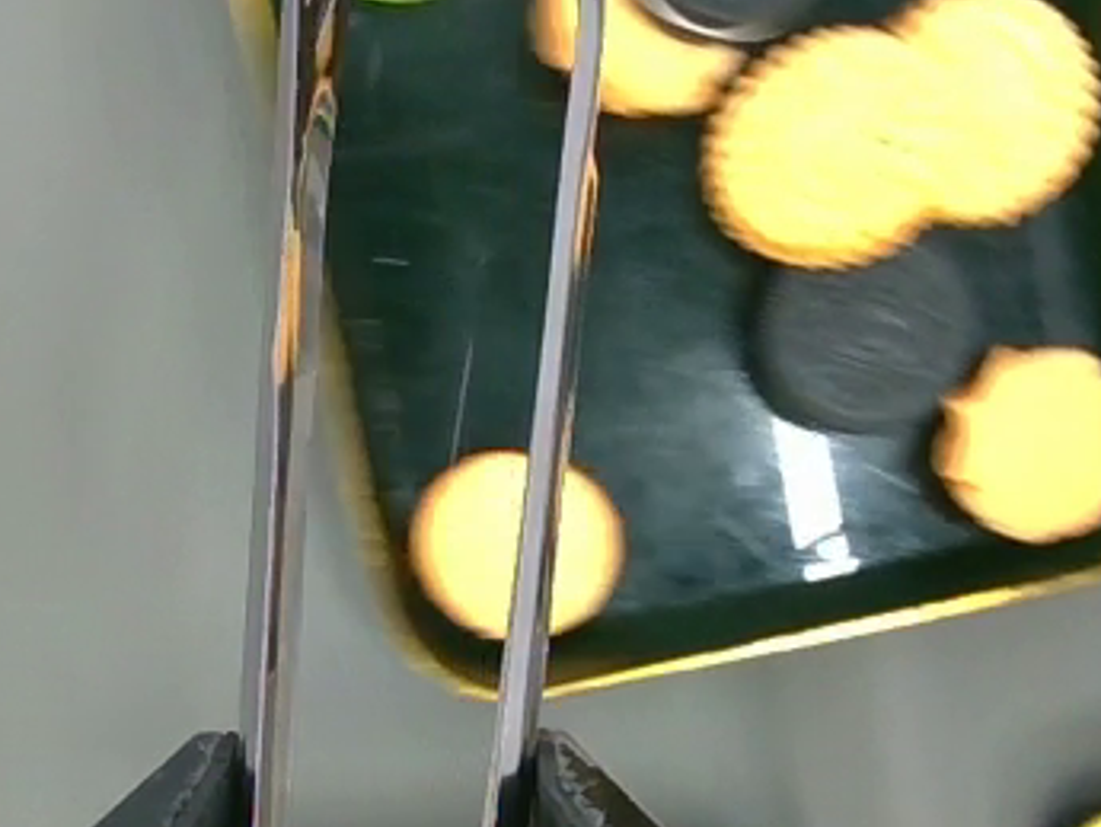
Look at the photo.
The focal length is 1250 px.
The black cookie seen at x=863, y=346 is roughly 4.8 cm across.
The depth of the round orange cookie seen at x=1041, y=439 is 26.8 cm.
